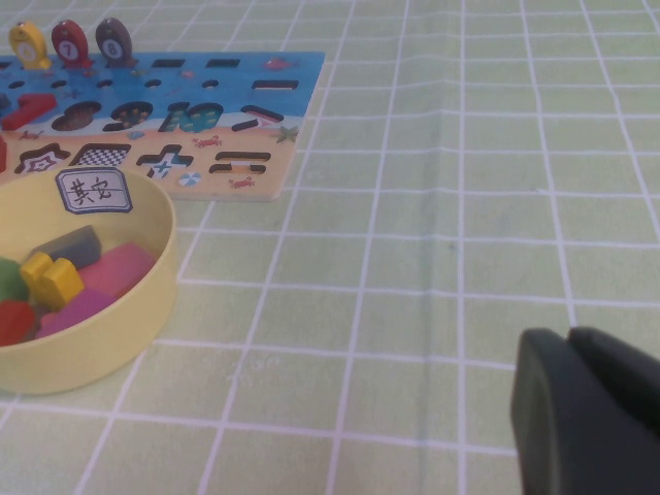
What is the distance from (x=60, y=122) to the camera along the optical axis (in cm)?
48.5

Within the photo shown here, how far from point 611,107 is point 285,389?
0.953 feet

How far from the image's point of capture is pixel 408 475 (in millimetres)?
240

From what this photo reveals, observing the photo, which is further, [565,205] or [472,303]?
[565,205]

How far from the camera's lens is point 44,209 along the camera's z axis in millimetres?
359

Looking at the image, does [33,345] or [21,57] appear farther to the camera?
[21,57]

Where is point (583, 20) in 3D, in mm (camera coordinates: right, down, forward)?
(210, -189, 506)

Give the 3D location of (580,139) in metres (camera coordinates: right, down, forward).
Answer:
(0.160, -0.071, 0.389)

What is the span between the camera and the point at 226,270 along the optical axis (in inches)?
13.46

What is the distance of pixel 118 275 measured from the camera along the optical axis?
0.334m

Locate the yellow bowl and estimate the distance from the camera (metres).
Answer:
(135, 310), 0.286 metres

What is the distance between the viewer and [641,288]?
0.967 feet

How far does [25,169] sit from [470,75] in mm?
327

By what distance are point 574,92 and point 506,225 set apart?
0.489 ft

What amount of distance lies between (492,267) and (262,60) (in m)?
0.299

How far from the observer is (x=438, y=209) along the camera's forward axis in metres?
0.358

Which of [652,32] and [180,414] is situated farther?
[652,32]

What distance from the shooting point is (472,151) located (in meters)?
0.395
